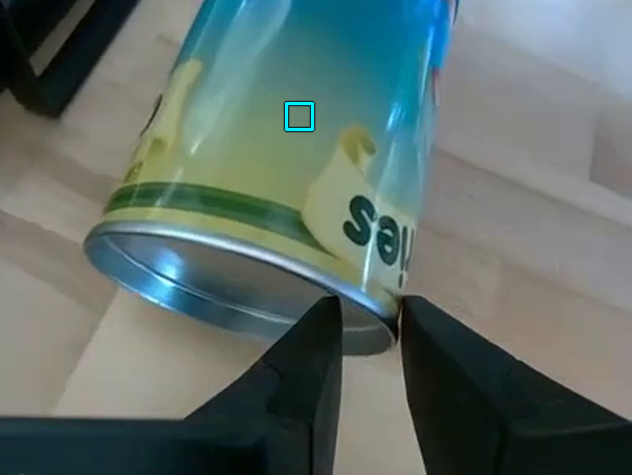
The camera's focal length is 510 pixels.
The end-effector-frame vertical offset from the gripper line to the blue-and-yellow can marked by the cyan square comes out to 42 millimetres up.
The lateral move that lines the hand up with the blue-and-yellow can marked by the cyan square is 14 millimetres left.
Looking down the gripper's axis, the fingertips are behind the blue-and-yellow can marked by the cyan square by 5 millimetres.
